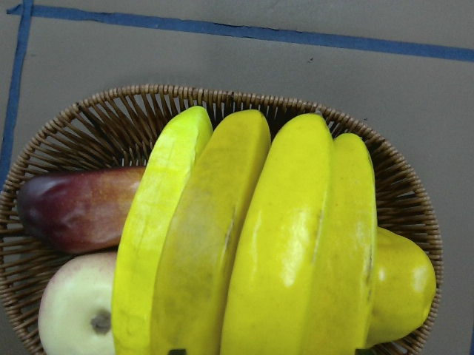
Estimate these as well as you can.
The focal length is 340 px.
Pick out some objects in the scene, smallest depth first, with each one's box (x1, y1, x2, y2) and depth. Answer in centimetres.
- yellow fruit: [365, 228, 436, 348]; 19.3 cm
- yellow banana: [112, 106, 213, 355]; 20.2 cm
- brown wicker basket: [0, 85, 443, 354]; 25.8 cm

